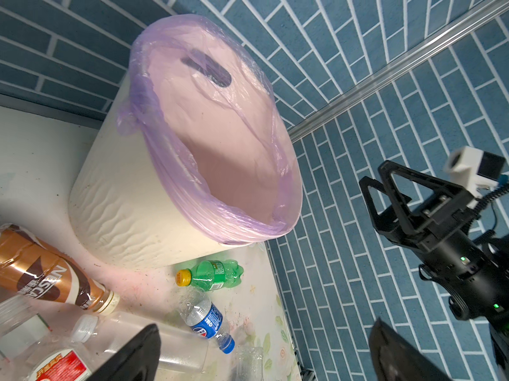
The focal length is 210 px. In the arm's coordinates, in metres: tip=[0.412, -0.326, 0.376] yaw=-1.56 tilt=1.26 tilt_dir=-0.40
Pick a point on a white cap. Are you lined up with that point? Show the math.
White cap: pixel (86, 324)
Where the gripper would land, going straight down: (57, 353)
Error right in the picture ≈ 0.021 m
Error up in the picture ≈ 0.032 m
Picture right, in the arm's axes = (cos(yaw), sin(yaw)) = (cos(-1.56), sin(-1.56)) = (0.011, -1.000)
Picture up, in the arm's axes = (-sin(yaw), cos(yaw)) = (1.000, 0.011)
Move = error right * picture right + error up * picture up = 0.021 * (0.011, -1.000) + 0.032 * (1.000, 0.011) = (0.032, -0.021) m
New position = tip + move = (0.412, -0.326) + (0.032, -0.021) = (0.444, -0.347) m
Distance to move = sqrt(0.032^2 + (-0.021)^2) = 0.038 m
Lined up (within 0.02 m)? 0.038 >= 0.02, so no
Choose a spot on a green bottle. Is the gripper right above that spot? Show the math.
Green bottle: pixel (211, 275)
Where the gripper would land, going straight down: (57, 353)
Error right in the picture ≈ 0.204 m
Error up in the picture ≈ 0.134 m
Picture right, in the arm's axes = (cos(yaw), sin(yaw)) = (cos(-1.56), sin(-1.56)) = (0.011, -1.000)
Picture up, in the arm's axes = (-sin(yaw), cos(yaw)) = (1.000, 0.011)
Move = error right * picture right + error up * picture up = 0.204 * (0.011, -1.000) + 0.134 * (1.000, 0.011) = (0.136, -0.203) m
New position = tip + move = (0.412, -0.326) + (0.136, -0.203) = (0.548, -0.529) m
Distance to move = sqrt(0.136^2 + (-0.203)^2) = 0.244 m
Lined up (within 0.02 m)? 0.244 >= 0.02, so no
